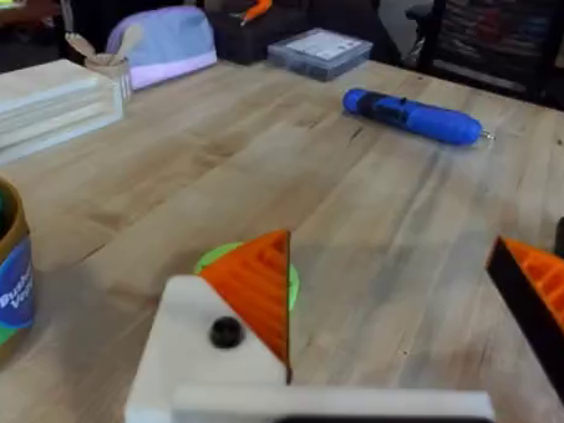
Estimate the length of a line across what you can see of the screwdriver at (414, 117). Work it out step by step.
Actual size ~ 23.8 cm
Edges: (342, 101), (492, 136)
Apparent size = sqrt((492 - 342)**2 + (136 - 101)**2) = 154 px
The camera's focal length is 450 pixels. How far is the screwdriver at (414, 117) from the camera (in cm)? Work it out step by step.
Distance = focal length * actual size / apparent size = 450 * 23.8 / 154 = 69.5 cm
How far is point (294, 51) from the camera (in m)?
0.827
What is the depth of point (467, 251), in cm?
46.6
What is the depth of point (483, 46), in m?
1.730
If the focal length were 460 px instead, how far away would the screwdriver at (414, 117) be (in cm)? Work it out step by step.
Distance = focal length * actual size / apparent size = 460 * 23.8 / 154 = 71.1 cm
